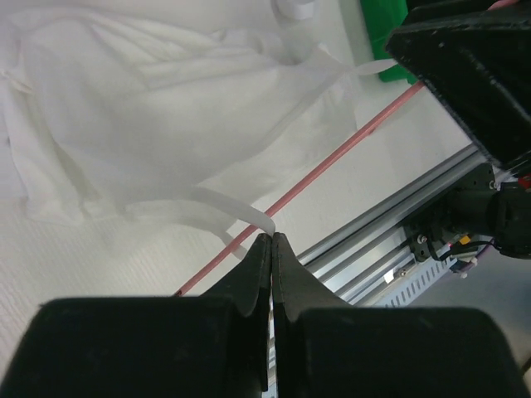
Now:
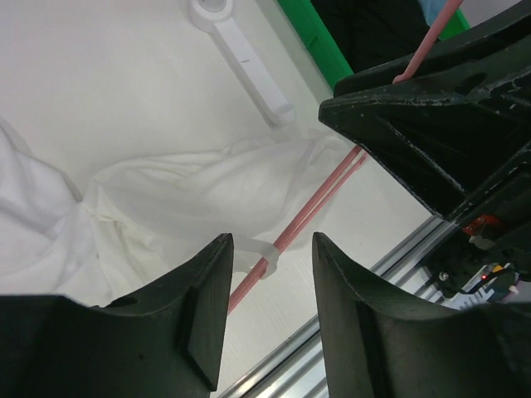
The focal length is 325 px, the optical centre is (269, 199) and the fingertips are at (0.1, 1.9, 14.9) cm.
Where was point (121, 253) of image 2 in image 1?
[47, 144]
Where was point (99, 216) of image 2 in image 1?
[15, 83]
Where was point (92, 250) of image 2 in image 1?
[1, 131]
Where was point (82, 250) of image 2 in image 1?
out of view
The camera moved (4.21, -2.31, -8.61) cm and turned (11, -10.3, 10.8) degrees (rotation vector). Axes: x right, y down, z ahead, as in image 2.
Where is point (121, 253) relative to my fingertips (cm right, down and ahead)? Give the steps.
Match in image 1: (47, 144)
Lens distortion: small
Corrected for the turn = (47, 144) rotated by (-11, 10.3, -10.8) degrees = (124, 242)
Parallax in y = 242 - 253 = -11 px
Pixels from centre = 242 - 199 = 43 px
Depth = (focal length × move down - pixels from centre × move ahead) / parallax = (325 × (-2.31) - 43 × (-8.61)) / (-11) = (-750.75 - (-370.23)) / (-11) = -380.52 / (-11) = 34.6 cm
Right of the camera ≈ -15.9 cm
Down from the camera ≈ 5.8 cm
From the fingertips = (right, down, depth) - fingertips = (-15.9, 5.8, 34.6) - (0.1, 1.9, 14.9) = (-16.0, 3.9, 19.7) cm
Would closing now pinch that exact spot? no
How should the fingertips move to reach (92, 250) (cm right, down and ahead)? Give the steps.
Match in image 1: (1, 131)
Lens distortion: small
Corrected for the turn = (1, 131) rotated by (-11, 10.3, -10.8) degrees = (87, 238)
Parallax in y = 238 - 250 = -12 px
Pixels from centre = 238 - 199 = 39 px
Depth = (focal length × move down - pixels from centre × move ahead) / parallax = (325 × (-2.31) - 39 × (-8.61)) / (-12) = (-750.75 - (-335.79)) / (-12) = -414.96 / (-12) = 34.6 cm
Right of the camera ≈ -19.1 cm
Down from the camera ≈ 5.5 cm
From the fingertips = (right, down, depth) - fingertips = (-19.1, 5.5, 34.6) - (0.1, 1.9, 14.9) = (-19.2, 3.6, 19.7) cm
Would closing now pinch that exact spot? no
